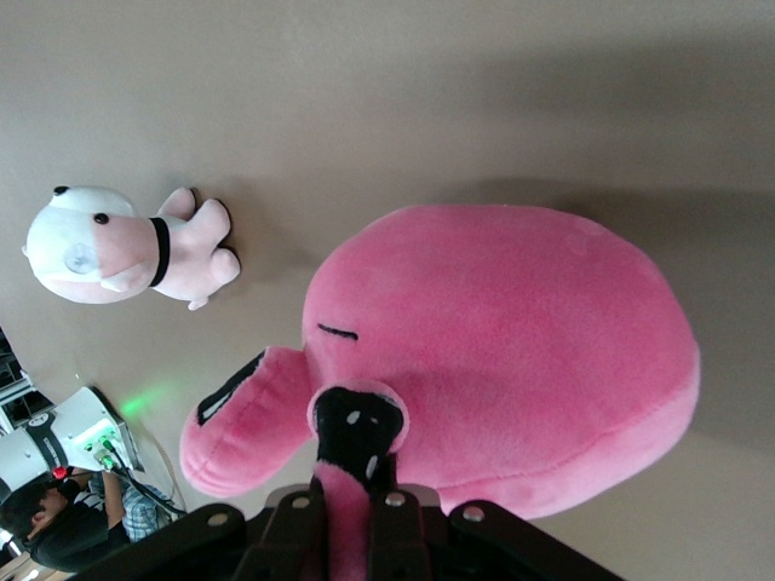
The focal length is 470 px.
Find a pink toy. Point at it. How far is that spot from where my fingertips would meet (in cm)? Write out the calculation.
Where the fingertips would meet: pixel (359, 463), depth ≈ 16.4 cm
Pink toy: pixel (523, 345), depth ≈ 15.8 cm
Ahead = object depth - fingertip depth = 15.8 - 16.4 = -0.6 cm
Right of the fingertips ≈ 5.6 cm
Down from the fingertips ≈ -4.2 cm
Distance = √(ahead² + right² + down²) = √((-0.6)² + 5.6² + (-4.2)²) = 7.0 cm
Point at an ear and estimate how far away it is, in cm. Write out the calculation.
Pixel: (246, 429)
Opposite edges: (222, 388), (284, 463)
Apparent size = √((284 - 222)² + (463 - 388)²) = 97 px
Real size ≈ 3.5 cm
Distance from the camera = focal length · real size / apparent size = 470 · 3.5 / 97 = 17.0 cm
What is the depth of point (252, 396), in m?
0.164
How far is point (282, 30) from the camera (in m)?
0.368
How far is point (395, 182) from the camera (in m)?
0.362
